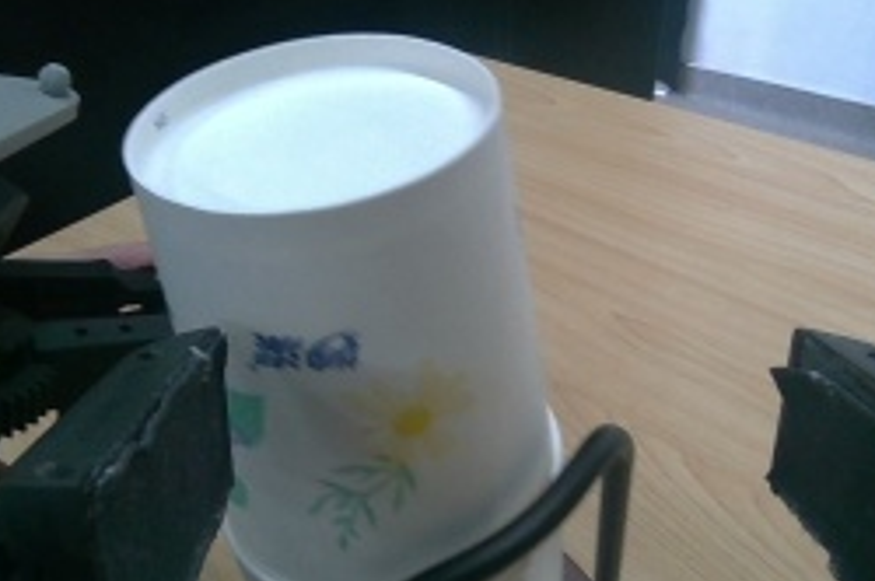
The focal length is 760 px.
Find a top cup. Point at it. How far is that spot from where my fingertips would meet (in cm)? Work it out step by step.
Where the fingertips would meet: at (496, 372), depth: about 11.2 cm
Top cup: at (316, 159), depth: about 10.8 cm
Ahead = object depth - fingertip depth = 10.8 - 11.2 = -0.4 cm
Right of the fingertips: about -2.6 cm
Down from the fingertips: about -3.1 cm
Straight-line distance = sqrt(ahead^2 + right^2 + down^2) = sqrt((-0.4)^2 + (-2.6)^2 + (-3.1)^2) = 4.1 cm
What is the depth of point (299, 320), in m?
0.10
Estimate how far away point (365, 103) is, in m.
0.12
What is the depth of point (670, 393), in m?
0.32
